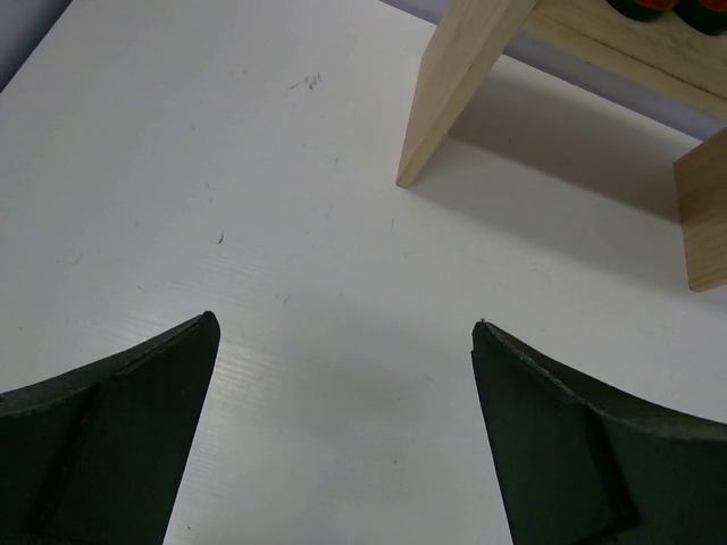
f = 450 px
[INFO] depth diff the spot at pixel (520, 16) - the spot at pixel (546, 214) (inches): -9.2
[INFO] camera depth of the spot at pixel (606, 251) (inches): 20.3
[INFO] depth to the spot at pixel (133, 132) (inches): 16.1
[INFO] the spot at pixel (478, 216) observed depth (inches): 19.0
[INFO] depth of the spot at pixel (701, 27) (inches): 12.8
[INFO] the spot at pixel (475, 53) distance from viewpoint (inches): 12.5
